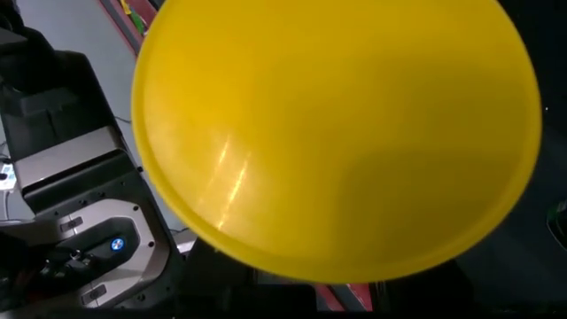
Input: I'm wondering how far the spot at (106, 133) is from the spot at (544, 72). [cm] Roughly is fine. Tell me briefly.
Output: Close to 60 cm.
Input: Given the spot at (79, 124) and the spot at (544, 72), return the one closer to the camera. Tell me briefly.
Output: the spot at (544, 72)
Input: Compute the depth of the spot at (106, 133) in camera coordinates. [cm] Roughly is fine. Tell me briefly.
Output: About 47 cm from the camera.
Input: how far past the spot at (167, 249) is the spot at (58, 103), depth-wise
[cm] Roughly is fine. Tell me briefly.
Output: By about 9 cm.
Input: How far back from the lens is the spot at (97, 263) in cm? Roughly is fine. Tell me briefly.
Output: Depth: 38 cm.
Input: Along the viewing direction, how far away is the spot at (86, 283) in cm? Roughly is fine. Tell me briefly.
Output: Maybe 37 cm.
